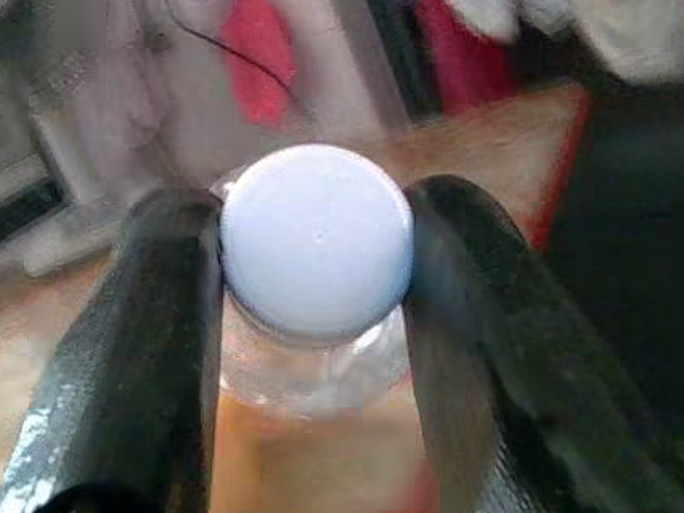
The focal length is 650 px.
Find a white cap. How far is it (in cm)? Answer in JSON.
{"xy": [318, 244], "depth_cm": 8.8}
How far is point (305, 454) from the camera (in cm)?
35.3
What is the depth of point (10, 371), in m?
0.64
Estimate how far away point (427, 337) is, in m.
0.08
